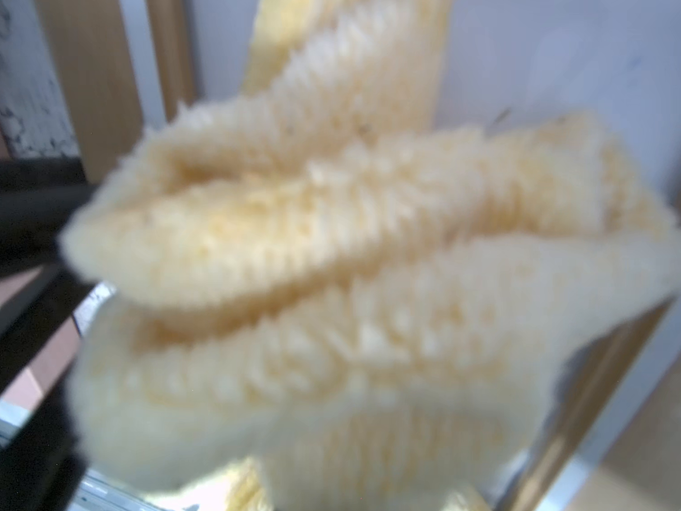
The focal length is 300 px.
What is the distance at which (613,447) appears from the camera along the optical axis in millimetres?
86

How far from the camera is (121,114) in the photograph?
80mm

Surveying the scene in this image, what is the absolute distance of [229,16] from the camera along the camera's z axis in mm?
70

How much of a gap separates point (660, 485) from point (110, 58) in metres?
0.180

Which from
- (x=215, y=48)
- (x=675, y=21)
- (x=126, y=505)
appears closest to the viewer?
(x=675, y=21)

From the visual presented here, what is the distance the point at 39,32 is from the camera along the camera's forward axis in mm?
89

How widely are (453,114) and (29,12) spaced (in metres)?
0.122

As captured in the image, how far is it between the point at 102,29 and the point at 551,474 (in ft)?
0.565

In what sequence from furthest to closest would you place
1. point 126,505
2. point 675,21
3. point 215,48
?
point 126,505 → point 215,48 → point 675,21

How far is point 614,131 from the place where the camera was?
0.059m

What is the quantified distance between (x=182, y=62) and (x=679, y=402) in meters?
0.143

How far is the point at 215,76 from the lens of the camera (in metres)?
0.078

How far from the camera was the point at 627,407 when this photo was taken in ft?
0.258

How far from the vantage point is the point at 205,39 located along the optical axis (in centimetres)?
7.4

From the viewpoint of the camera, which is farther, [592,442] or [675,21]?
[592,442]

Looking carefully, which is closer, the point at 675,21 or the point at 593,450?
the point at 675,21

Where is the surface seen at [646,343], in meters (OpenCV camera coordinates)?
(0.070, 0.019, 0.069)

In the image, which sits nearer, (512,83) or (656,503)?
(512,83)

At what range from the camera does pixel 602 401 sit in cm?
8.0

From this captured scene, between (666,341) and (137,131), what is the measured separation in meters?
0.139

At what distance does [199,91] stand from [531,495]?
0.162 metres

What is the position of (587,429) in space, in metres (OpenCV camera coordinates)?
(0.070, 0.046, 0.086)

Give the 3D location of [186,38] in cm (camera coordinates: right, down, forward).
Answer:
(-3.8, -5.0, 7.4)
